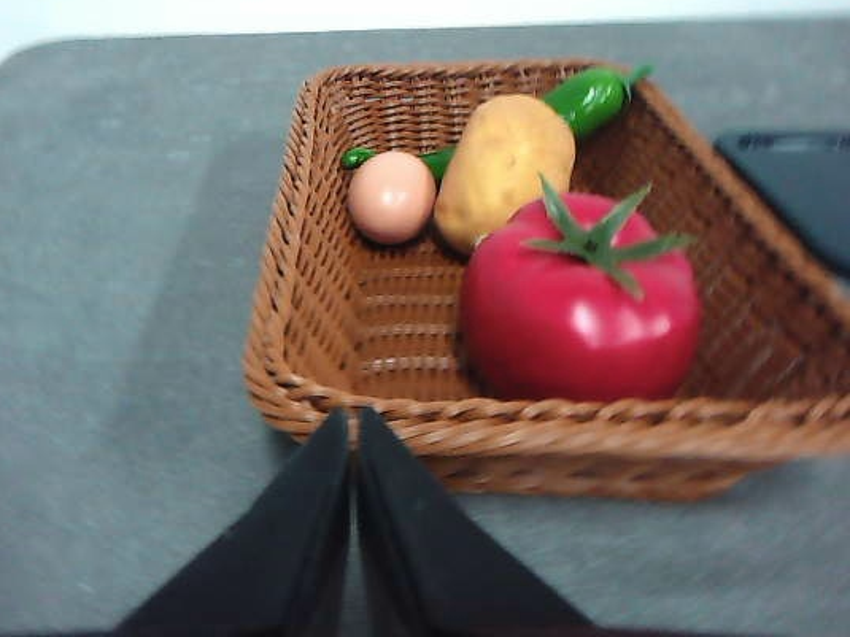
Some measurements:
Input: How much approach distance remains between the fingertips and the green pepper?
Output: around 28.7 cm
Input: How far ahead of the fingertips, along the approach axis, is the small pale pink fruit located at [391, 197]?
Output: around 22.1 cm
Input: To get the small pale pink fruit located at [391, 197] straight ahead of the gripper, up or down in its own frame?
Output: down
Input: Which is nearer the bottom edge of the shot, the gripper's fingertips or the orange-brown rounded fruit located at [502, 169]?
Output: the gripper's fingertips
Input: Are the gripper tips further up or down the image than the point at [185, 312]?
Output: down
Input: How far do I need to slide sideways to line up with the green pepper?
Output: 12.3 cm to the right
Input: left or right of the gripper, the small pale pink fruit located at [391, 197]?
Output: right
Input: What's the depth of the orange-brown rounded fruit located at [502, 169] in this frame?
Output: around 31.4 cm
